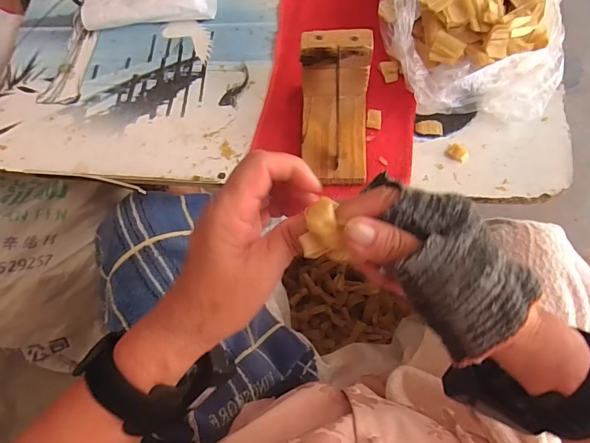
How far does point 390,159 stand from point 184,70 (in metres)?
0.243

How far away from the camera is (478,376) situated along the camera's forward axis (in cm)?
27.4

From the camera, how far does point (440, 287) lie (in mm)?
198

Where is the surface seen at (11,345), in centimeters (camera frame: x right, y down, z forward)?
(-52.7, 23.1, 72.8)

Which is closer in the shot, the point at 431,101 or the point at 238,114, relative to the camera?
the point at 431,101

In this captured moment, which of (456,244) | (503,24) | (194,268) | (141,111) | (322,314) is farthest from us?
(322,314)

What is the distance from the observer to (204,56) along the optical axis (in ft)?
1.427

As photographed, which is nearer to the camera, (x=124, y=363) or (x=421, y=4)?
(x=124, y=363)

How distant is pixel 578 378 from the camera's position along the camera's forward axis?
8.38 inches

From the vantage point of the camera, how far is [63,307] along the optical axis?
732 mm

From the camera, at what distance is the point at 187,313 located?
22.2 cm

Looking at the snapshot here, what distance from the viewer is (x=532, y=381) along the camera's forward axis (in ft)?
0.737

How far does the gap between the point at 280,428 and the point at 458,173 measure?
0.877 feet

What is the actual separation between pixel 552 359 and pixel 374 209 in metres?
0.129

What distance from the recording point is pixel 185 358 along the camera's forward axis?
0.766 feet

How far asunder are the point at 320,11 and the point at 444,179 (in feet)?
0.757

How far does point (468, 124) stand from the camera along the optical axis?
38.1cm

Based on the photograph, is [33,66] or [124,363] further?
[33,66]

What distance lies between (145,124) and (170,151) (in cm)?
4.4

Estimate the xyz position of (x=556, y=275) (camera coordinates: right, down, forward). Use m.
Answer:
(0.239, 0.050, 0.355)

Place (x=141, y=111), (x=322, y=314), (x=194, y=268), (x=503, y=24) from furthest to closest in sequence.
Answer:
(x=322, y=314) > (x=141, y=111) > (x=503, y=24) > (x=194, y=268)

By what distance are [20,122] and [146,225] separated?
18.1cm

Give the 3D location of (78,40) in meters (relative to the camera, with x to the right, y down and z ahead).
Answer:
(-0.249, -0.207, 0.458)
